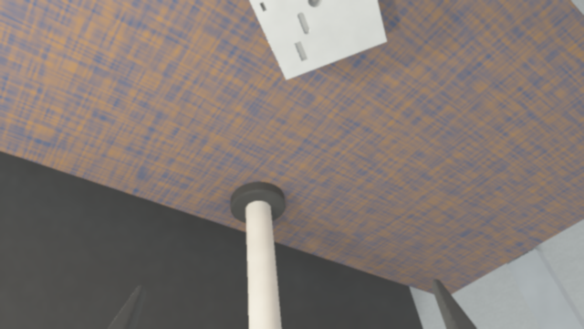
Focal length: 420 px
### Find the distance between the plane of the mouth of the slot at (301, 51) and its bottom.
0.5 cm.

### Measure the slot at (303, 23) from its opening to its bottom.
0.5 cm.

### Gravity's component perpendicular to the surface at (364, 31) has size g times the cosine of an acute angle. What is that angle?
0 deg.

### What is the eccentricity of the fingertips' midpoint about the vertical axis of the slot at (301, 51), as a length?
11.4 cm.

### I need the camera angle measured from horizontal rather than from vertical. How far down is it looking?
44 deg.

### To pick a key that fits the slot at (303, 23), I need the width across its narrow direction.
0.7 cm.

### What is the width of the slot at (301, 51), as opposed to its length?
0.7 cm.

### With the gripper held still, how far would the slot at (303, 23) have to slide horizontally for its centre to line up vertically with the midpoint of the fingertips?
8.8 cm.

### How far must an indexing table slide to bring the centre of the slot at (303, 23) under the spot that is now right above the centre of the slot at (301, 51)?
3.2 cm.

